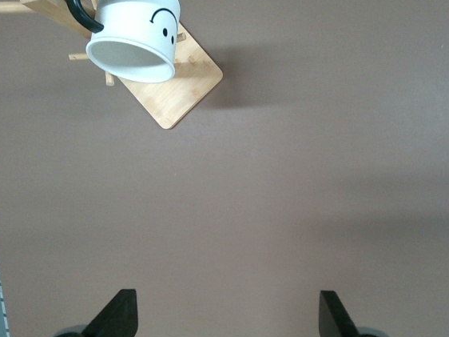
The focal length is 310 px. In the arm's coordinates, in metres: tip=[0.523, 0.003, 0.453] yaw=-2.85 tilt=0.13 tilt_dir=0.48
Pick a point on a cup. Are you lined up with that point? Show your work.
Cup: at (134, 26)
Where the gripper would land: (271, 195)
Offset right in the picture ≈ -0.119 m
Offset up in the picture ≈ 0.209 m
Picture right, in the arm's axes = (cos(yaw), sin(yaw)) = (cos(-2.85), sin(-2.85)) = (-0.958, -0.287)
Picture up, in the arm's axes = (-sin(yaw), cos(yaw)) = (0.287, -0.958)
Move = offset right × picture right + offset up × picture up = -0.119 × (-0.958, -0.287) + 0.209 × (0.287, -0.958) = (0.174, -0.166) m
Target = tip + move = (0.523, 0.003) + (0.174, -0.166) = (0.697, -0.163) m
Distance to move = √(0.174² + (-0.166)²) = 0.240 m
Lined up (within 0.02 m)? 0.240 ≥ 0.02, so no
